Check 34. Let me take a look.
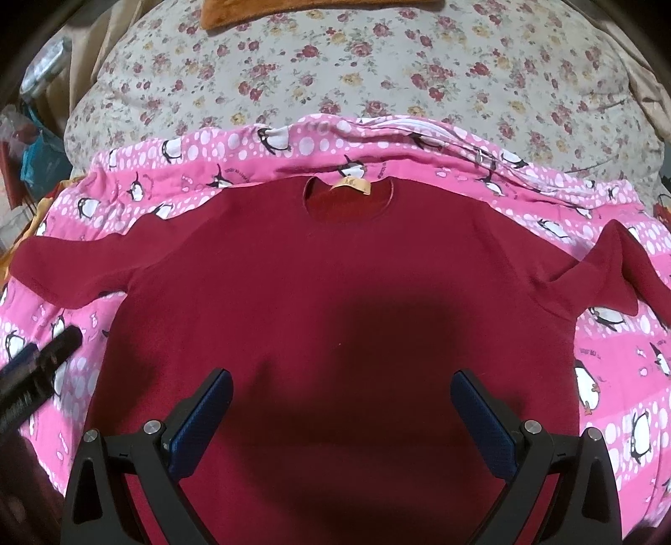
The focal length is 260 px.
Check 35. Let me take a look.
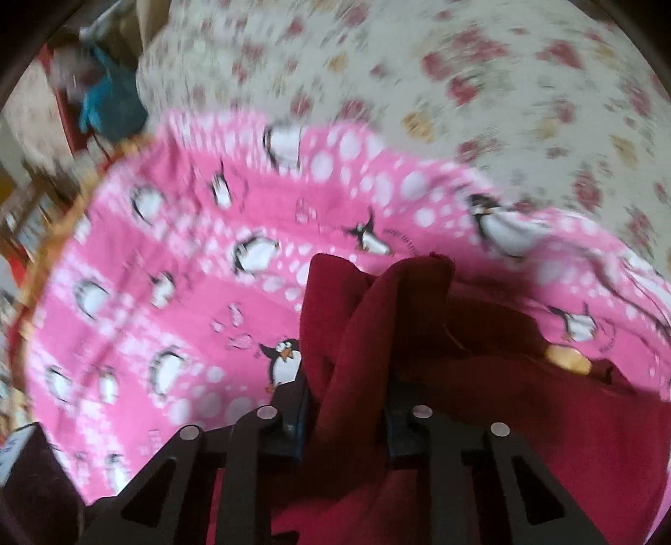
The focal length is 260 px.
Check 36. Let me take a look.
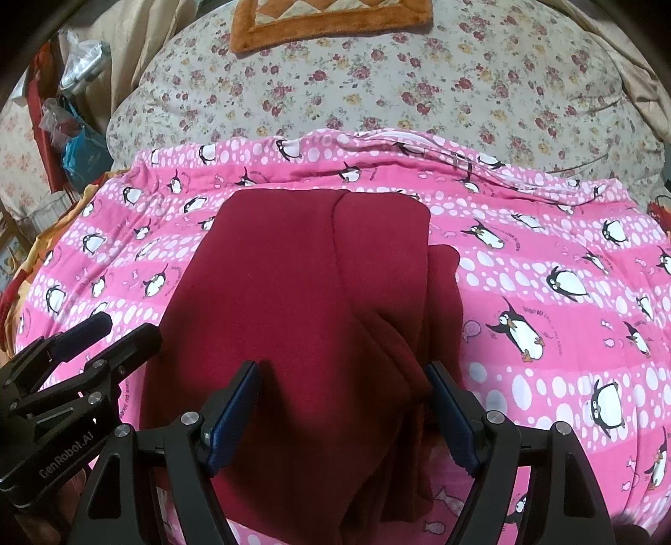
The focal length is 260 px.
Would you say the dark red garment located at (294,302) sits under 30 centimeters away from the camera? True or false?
true
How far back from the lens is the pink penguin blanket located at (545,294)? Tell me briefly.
About 19.2 centimeters from the camera.
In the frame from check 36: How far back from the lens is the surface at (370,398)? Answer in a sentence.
The camera is 10.1 centimeters from the surface at (370,398).
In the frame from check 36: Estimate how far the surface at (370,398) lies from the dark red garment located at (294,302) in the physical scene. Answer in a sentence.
That's roughly 6.6 centimeters.
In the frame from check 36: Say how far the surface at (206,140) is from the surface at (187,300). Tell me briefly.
approx 46.2 centimeters
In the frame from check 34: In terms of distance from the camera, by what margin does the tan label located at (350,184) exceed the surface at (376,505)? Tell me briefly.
19.0 centimeters behind.
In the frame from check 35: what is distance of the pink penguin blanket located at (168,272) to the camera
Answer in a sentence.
The pink penguin blanket located at (168,272) sits about 25.5 centimeters away.
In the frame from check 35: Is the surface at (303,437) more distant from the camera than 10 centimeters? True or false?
false
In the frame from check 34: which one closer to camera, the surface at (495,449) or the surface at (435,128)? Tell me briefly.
Going with the surface at (495,449).
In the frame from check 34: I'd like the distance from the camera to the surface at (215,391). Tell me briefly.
9.3 centimeters from the camera.
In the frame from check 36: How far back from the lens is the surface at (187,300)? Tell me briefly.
15.7 centimeters or so.
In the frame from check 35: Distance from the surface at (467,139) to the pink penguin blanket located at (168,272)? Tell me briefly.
Close to 32.3 centimeters.
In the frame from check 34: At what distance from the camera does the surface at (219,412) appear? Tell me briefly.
Close to 9.5 centimeters.
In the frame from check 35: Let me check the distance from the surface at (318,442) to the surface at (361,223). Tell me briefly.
Around 17.6 centimeters.
